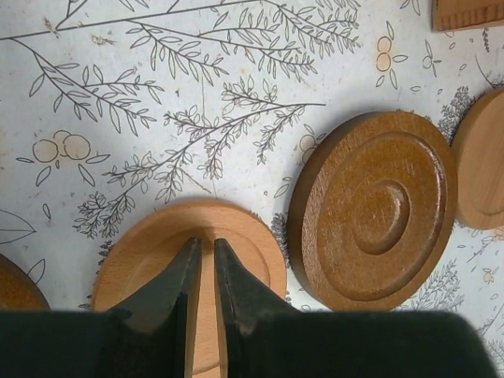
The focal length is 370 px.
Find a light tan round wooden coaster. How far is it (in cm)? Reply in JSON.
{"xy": [481, 146], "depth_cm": 21.3}
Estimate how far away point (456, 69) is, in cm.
20.0
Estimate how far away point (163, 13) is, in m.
0.13
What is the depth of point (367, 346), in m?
0.03
